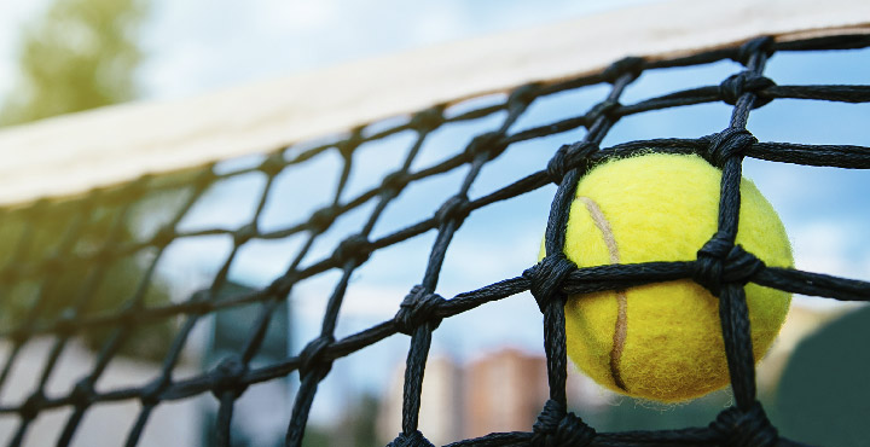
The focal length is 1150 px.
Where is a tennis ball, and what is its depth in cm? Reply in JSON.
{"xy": [671, 311], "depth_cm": 30.2}
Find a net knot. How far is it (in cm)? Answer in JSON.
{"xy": [724, 263], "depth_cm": 28.9}
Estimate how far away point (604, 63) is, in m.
0.414
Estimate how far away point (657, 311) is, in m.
0.303
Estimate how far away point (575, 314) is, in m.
0.319
